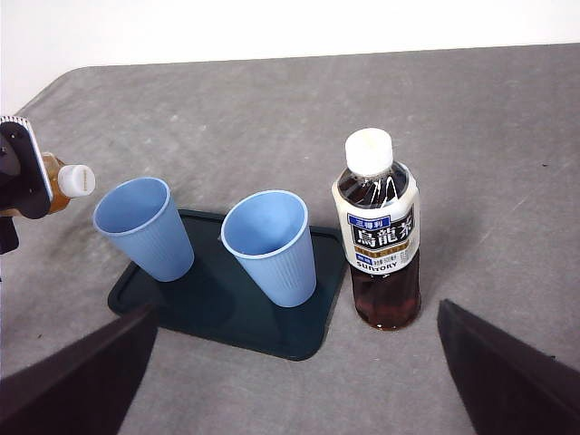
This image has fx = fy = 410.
Input: Is the tray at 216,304 leftwards compared to the claw?
Output: Yes.
Input: I need the distance from the fingertips to the bottle at 375,194. I need it in centimetres. Digits only.
Output: 16.9
Input: Is the white cap at 369,147 still farther away than 9 centimeters along the line the tool tip is pointing?
Output: Yes.
Input: What move in the plane normal to the approach direction makes the tool tip face the white cap at 369,147 head-on? I need it in centimetres.
Output: right by 4.7 and up by 1.7
Input: Tell me how much farther the gripper must advance to line up with the tray. I need it in centimetres. Digits only.
Output: 28.2
